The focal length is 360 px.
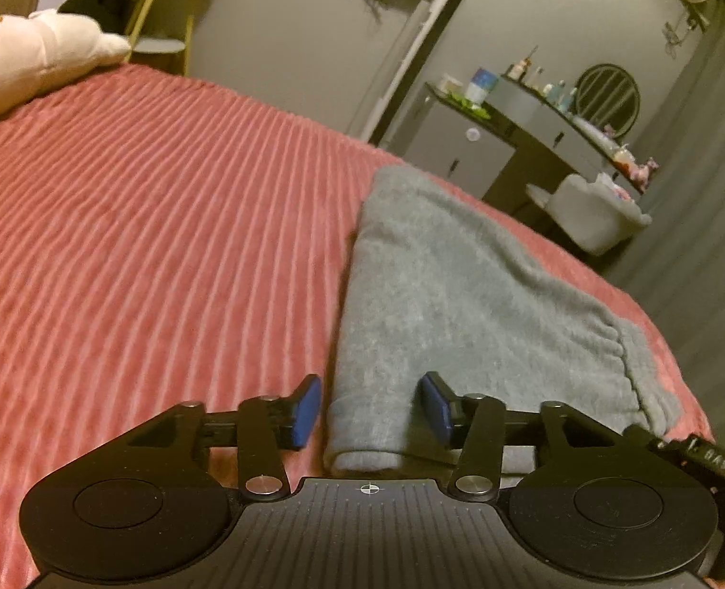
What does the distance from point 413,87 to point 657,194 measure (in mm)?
1411

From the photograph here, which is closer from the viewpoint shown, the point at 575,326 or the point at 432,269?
the point at 432,269

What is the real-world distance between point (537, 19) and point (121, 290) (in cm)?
205.6

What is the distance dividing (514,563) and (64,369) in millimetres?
208

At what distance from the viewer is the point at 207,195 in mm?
284

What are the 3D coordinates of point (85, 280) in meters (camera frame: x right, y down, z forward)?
(-0.176, -0.009, 0.176)

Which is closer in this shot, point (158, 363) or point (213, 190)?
point (158, 363)

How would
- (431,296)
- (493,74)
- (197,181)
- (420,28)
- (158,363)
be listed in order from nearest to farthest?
(158,363) → (431,296) → (197,181) → (420,28) → (493,74)

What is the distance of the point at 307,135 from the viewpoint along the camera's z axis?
44.8 centimetres

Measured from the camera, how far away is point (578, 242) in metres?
1.43

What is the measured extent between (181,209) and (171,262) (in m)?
0.06

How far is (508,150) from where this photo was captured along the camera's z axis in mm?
1416

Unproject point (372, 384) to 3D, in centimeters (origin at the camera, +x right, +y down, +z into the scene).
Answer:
(0.5, 4.2, 16.4)

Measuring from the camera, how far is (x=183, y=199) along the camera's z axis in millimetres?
266

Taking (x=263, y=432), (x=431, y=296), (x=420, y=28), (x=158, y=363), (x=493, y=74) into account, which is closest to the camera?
(x=263, y=432)

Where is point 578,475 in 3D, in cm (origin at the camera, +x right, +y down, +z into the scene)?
(4.4, 3.7, 5.6)

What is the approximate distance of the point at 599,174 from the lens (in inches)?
53.22

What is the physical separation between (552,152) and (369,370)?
5.623 feet

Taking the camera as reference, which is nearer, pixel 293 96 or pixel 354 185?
pixel 354 185

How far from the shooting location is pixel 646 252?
4.512 feet

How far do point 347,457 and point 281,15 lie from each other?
6.578ft

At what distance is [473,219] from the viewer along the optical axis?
0.30 meters

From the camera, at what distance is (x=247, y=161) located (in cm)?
34.6
